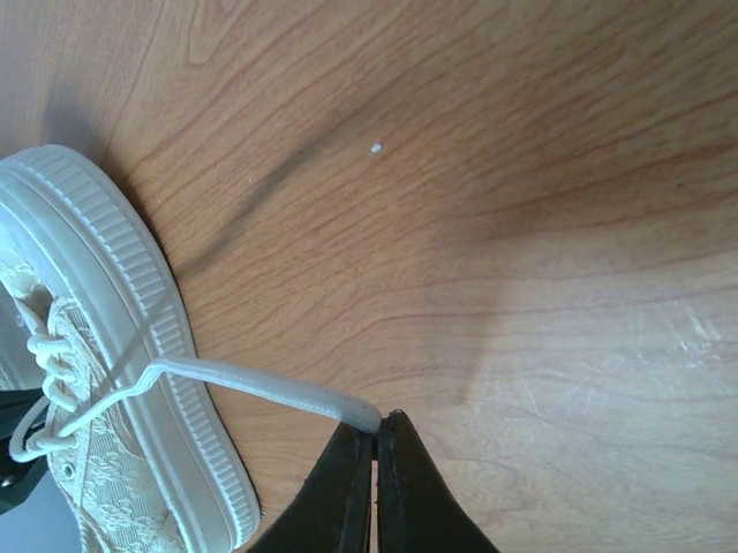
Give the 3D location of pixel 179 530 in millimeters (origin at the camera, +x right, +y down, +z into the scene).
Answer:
(-102, 136, 238)

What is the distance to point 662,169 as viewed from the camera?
0.090 m

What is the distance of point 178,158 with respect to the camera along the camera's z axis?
184mm

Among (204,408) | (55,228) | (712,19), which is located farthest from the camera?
(204,408)

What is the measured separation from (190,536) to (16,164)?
0.205 metres

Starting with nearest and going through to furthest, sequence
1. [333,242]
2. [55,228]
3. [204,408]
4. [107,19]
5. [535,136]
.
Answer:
[535,136] < [333,242] < [107,19] < [55,228] < [204,408]

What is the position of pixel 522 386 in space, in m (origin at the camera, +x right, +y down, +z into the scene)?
(0.044, 0.032, 0.130)

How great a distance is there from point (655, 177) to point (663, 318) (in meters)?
0.032

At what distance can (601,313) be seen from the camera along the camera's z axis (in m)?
0.108

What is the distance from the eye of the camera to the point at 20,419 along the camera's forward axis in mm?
260

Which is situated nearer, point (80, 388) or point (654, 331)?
point (654, 331)

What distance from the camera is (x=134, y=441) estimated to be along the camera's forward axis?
22.0 cm

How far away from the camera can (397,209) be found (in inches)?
5.16

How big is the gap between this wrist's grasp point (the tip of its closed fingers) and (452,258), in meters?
0.055

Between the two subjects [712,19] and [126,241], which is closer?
[712,19]

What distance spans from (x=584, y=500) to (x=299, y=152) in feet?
0.451

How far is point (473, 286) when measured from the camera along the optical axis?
12.6 centimetres

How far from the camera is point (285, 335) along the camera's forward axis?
189 mm

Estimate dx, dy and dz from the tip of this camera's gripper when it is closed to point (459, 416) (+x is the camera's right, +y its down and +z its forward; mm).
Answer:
(29, 13, 54)

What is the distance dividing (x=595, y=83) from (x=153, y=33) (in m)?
0.151

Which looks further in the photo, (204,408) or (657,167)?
(204,408)

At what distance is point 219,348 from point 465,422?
133mm

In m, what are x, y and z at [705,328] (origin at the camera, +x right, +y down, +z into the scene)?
(0.072, 0.012, 0.097)

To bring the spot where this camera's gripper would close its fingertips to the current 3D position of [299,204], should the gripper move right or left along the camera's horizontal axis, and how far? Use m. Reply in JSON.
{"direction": "left", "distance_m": 0.025}

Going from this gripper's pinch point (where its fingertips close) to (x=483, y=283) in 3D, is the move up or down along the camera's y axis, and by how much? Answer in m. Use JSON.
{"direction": "up", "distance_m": 0.032}

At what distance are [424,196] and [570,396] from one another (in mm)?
68

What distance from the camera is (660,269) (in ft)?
0.319
